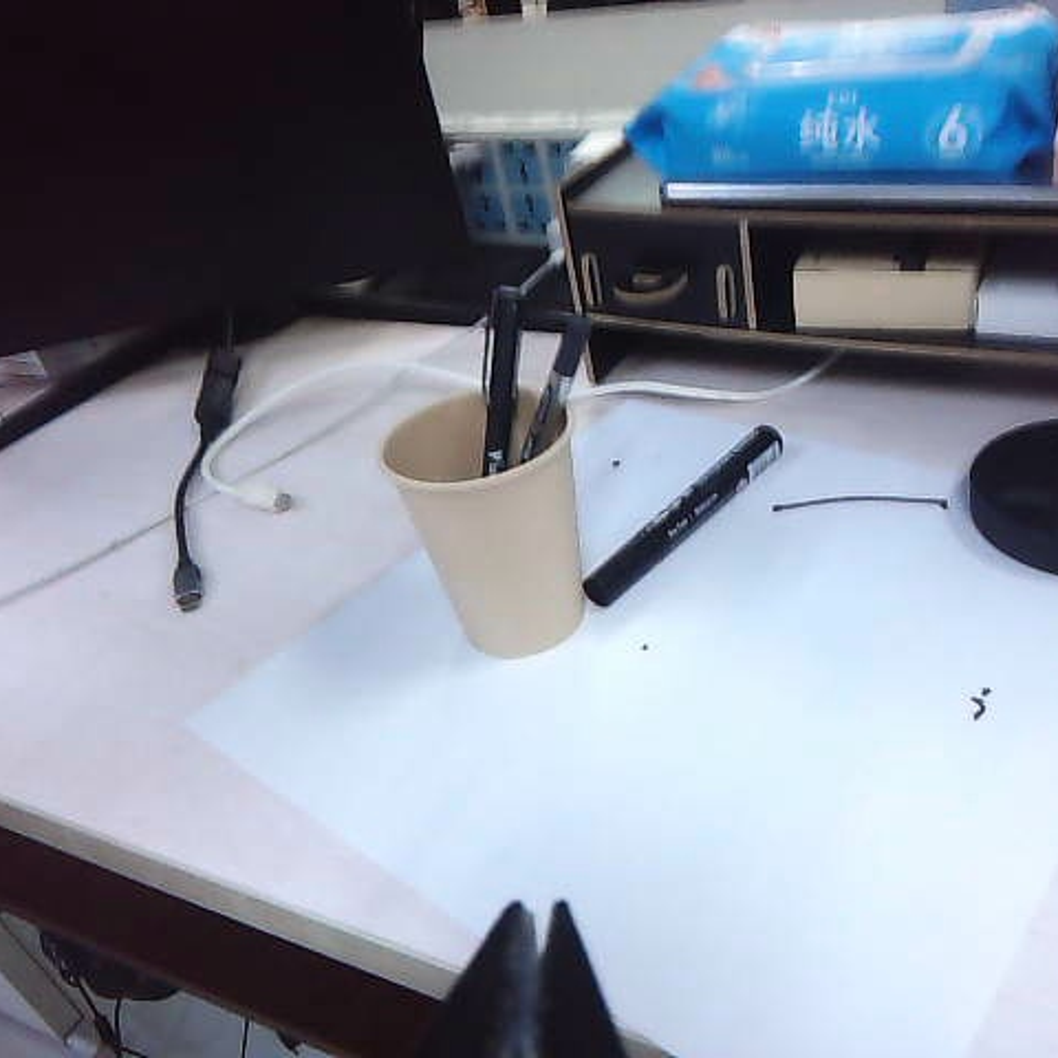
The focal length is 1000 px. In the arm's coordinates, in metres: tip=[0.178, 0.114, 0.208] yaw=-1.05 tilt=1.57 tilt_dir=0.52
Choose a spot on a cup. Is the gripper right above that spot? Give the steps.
Cup: at (490, 532)
Where the gripper would land: below the image
Gap right in the image: about -0.066 m
Gap up in the image: about 0.250 m
Image right, in the arm's axes = (cos(yaw), sin(yaw)) = (cos(-1.05), sin(-1.05)) = (0.498, -0.867)
Image up, in the arm's axes = (-sin(yaw), cos(yaw)) = (0.867, 0.498)
Move = gap right * image right + gap up * image up = -0.066 * (0.498, -0.867) + 0.250 * (0.867, 0.498) = (0.184, 0.182) m
Goal = tip + move = (0.178, 0.114) + (0.184, 0.182) = (0.362, 0.296) m
Distance to move = sqrt(0.184^2 + 0.182^2) = 0.259 m
Lined up (within 0.02 m)? 0.259 >= 0.02, so no
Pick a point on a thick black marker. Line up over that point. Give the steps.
Thick black marker: at (679, 516)
Where the gripper would land: below the image
Gap right in the image: about 0.000 m
Gap up in the image: about 0.331 m
Image right, in the arm's axes = (cos(yaw), sin(yaw)) = (cos(-1.05), sin(-1.05)) = (0.498, -0.867)
Image up, in the arm's axes = (-sin(yaw), cos(yaw)) = (0.867, 0.498)
Move = gap right * image right + gap up * image up = 0.000 * (0.498, -0.867) + 0.331 * (0.867, 0.498) = (0.287, 0.165) m
Goal = tip + move = (0.178, 0.114) + (0.287, 0.165) = (0.465, 0.279) m
Distance to move = sqrt(0.287^2 + 0.165^2) = 0.331 m
Already lined up (within 0.02 m)? 0.331 >= 0.02, so no
